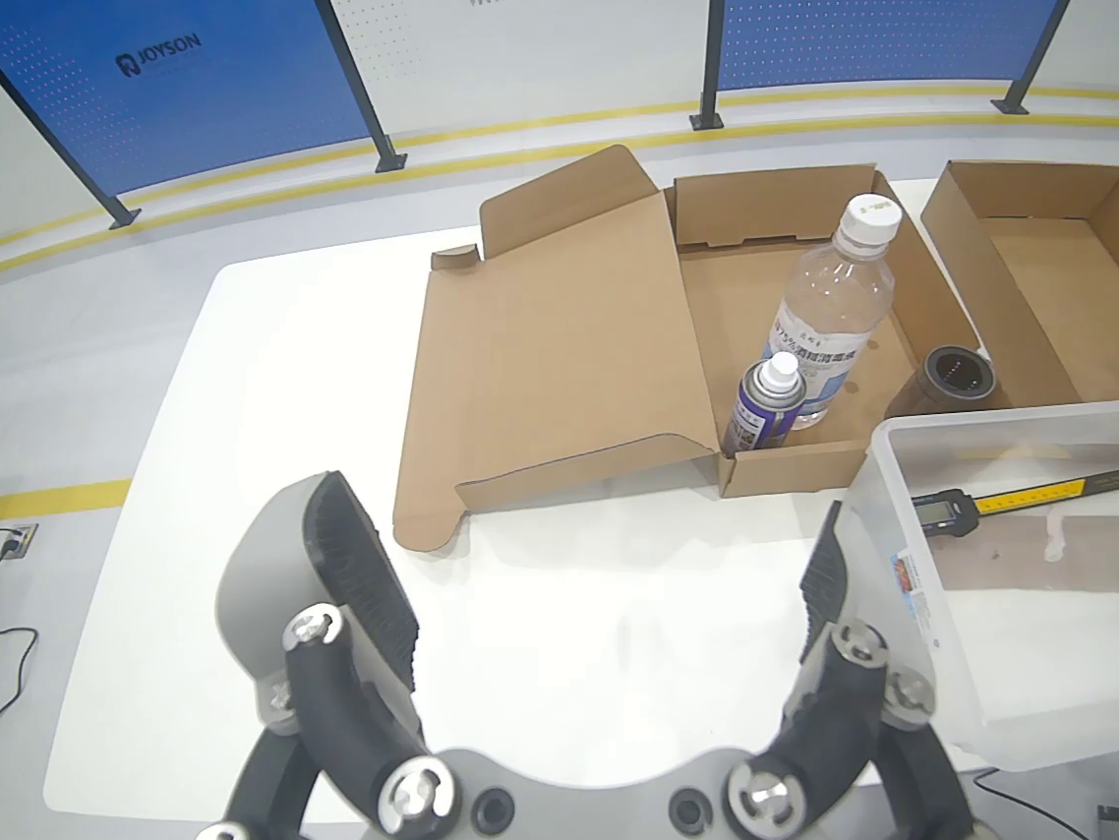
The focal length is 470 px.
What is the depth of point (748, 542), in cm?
36.6
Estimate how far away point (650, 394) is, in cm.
36.6
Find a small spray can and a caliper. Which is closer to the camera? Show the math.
Small spray can: pixel (764, 413), depth ~ 31.7 cm
Caliper: pixel (1015, 499), depth ~ 35.0 cm
Comparison: 31.7 < 35.0
Closer to the camera: small spray can
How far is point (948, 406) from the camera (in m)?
0.335
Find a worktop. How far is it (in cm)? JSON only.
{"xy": [297, 351], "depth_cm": 50.3}
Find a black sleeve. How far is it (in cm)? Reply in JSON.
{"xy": [953, 376], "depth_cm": 34.6}
